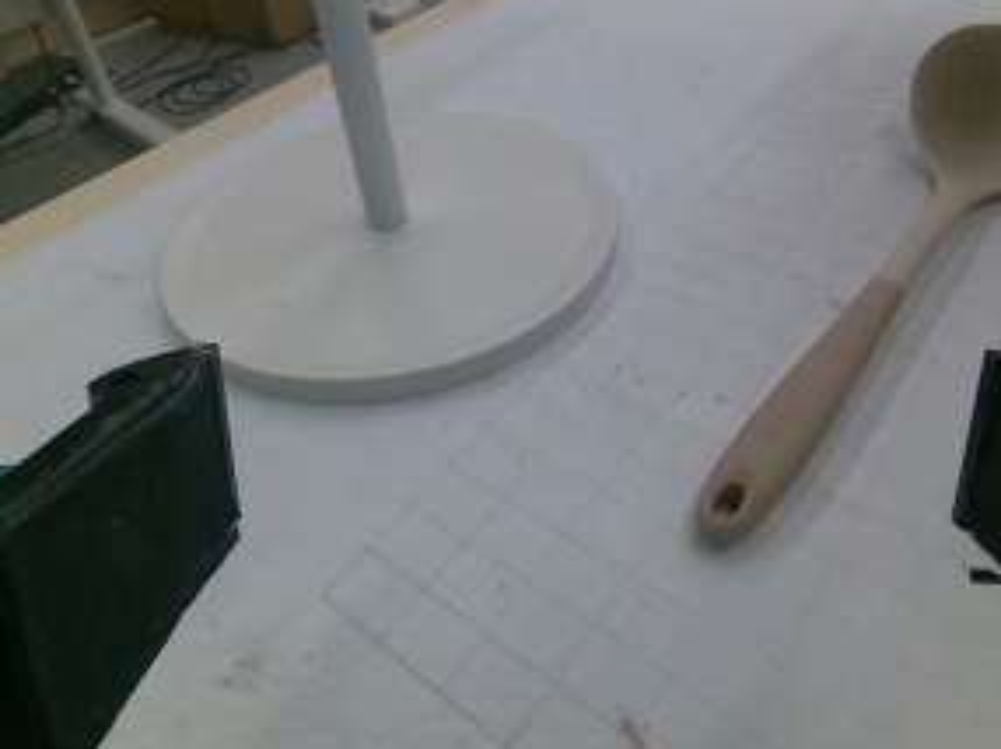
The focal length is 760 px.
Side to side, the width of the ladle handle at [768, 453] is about 0.020 m.
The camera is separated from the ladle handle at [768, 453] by 0.239 m.
